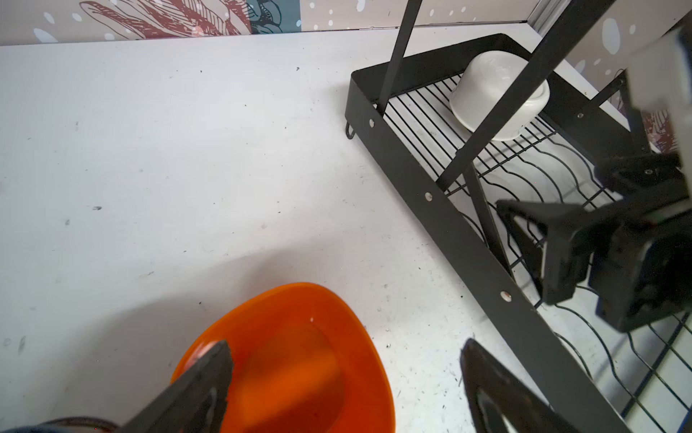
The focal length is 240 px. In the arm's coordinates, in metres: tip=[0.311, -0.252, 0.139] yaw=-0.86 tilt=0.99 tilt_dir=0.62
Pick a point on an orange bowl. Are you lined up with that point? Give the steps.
Orange bowl: pixel (308, 382)
Going straight down, the gripper lands at: (320, 356)
Error right in the picture ≈ -0.009 m
Error up in the picture ≈ -0.017 m
Picture right, in the arm's axes = (cos(yaw), sin(yaw)) = (cos(-0.86), sin(-0.86)) = (0.652, -0.758)
Picture up, in the arm's axes = (-sin(yaw), cos(yaw)) = (0.758, 0.652)
Move = error right × picture right + error up × picture up = -0.009 × (0.652, -0.758) + (-0.017) × (0.758, 0.652) = (-0.019, -0.004) m
Goal = tip + move = (0.311, -0.252) + (-0.019, -0.004) = (0.292, -0.256) m
Distance to move = √((-0.019)² + (-0.004)²) = 0.019 m
Lined up (within 0.02 m)? 0.019 < 0.02, so yes
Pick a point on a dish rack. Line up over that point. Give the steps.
Dish rack: pixel (597, 370)
Going straight down, the gripper lands at: (320, 356)
Error right in the picture ≈ 0.259 m
Error up in the picture ≈ -0.012 m
Picture right, in the arm's axes = (cos(yaw), sin(yaw)) = (cos(-0.86), sin(-0.86)) = (0.652, -0.758)
Picture up, in the arm's axes = (-sin(yaw), cos(yaw)) = (0.758, 0.652)
Move = error right × picture right + error up × picture up = 0.259 × (0.652, -0.758) + (-0.012) × (0.758, 0.652) = (0.160, -0.204) m
Goal = tip + move = (0.311, -0.252) + (0.160, -0.204) = (0.471, -0.456) m
Distance to move = √(0.160² + (-0.204)²) = 0.259 m
Lined up already (within 0.02 m)? 0.259 ≥ 0.02, so no
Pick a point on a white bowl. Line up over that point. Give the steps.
White bowl: pixel (493, 69)
Going straight down, the gripper lands at: (320, 356)
Error right in the picture ≈ 0.193 m
Error up in the picture ≈ 0.284 m
Picture right, in the arm's axes = (cos(yaw), sin(yaw)) = (cos(-0.86), sin(-0.86)) = (0.652, -0.758)
Picture up, in the arm's axes = (-sin(yaw), cos(yaw)) = (0.758, 0.652)
Move = error right × picture right + error up × picture up = 0.193 × (0.652, -0.758) + 0.284 × (0.758, 0.652) = (0.341, 0.039) m
Goal = tip + move = (0.311, -0.252) + (0.341, 0.039) = (0.652, -0.213) m
Distance to move = √(0.341² + 0.039²) = 0.343 m
Lined up already (within 0.02 m)? 0.343 ≥ 0.02, so no
